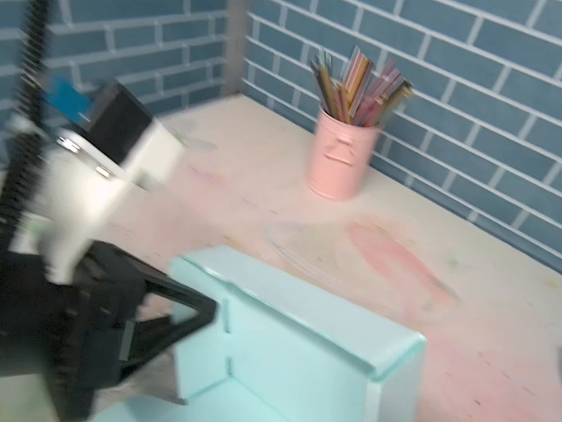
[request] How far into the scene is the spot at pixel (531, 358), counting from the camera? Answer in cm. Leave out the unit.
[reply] 43.4
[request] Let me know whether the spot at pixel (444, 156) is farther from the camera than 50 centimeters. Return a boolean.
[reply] true
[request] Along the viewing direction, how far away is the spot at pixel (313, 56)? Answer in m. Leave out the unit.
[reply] 0.761
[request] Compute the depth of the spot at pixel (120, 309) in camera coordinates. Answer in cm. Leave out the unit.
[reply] 17.9
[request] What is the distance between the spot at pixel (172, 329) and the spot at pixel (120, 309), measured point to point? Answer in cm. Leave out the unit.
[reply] 6.1
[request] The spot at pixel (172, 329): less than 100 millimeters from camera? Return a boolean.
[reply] false
